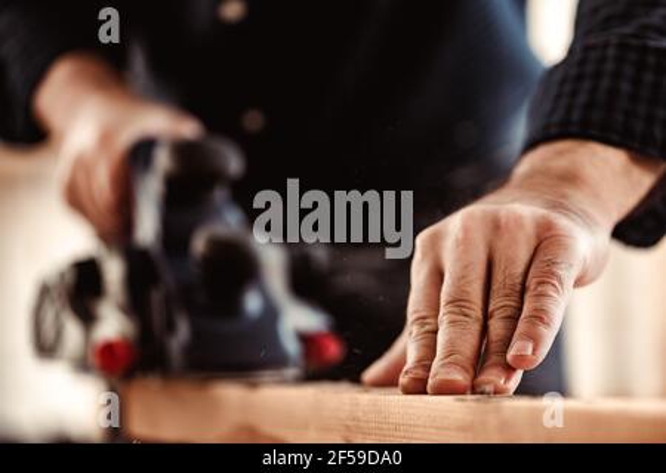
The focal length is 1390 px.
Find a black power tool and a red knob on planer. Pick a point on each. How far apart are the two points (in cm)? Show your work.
Black power tool: at (185, 284), depth ≈ 87.8 cm
Red knob on planer: at (323, 349), depth ≈ 89.7 cm
Gap across the image ≈ 9.7 cm
Depth gap = 89.7 − 87.8 = 1.9 cm
Distance = √(gap across the image² + depth gap²) = √(9.7² + 1.9²) = 9.9 cm
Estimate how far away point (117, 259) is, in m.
0.88
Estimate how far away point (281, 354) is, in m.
0.88
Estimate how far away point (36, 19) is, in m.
1.02
